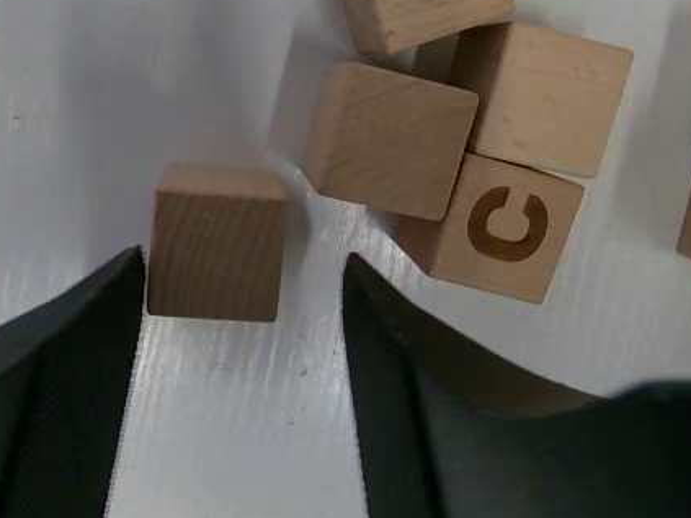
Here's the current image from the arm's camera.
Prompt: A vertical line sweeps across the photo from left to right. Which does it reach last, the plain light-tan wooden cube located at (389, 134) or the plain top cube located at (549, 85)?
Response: the plain top cube

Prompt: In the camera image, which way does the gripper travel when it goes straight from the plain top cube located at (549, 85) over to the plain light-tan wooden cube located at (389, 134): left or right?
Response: left

